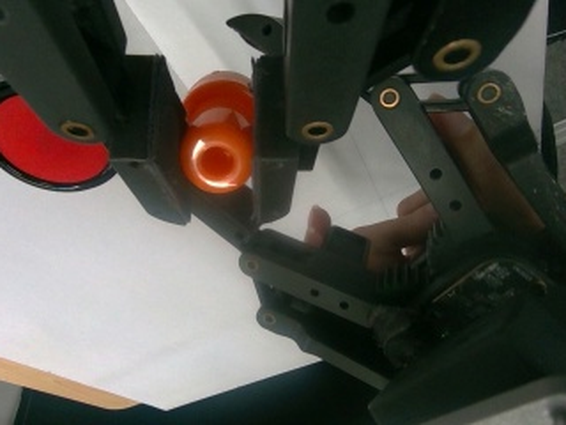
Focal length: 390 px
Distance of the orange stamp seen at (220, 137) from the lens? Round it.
0.08 m
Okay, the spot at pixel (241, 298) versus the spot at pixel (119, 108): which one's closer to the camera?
the spot at pixel (119, 108)
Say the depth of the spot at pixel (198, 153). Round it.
0.08 m
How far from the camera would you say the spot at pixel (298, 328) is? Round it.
0.14 m
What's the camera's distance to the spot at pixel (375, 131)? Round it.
0.23 m
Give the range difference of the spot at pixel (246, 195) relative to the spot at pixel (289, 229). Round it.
-0.15 m
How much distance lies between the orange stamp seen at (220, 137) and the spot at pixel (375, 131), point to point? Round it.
0.17 m
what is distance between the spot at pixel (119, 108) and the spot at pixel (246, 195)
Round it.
0.08 m
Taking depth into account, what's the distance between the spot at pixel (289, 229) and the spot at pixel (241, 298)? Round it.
0.10 m
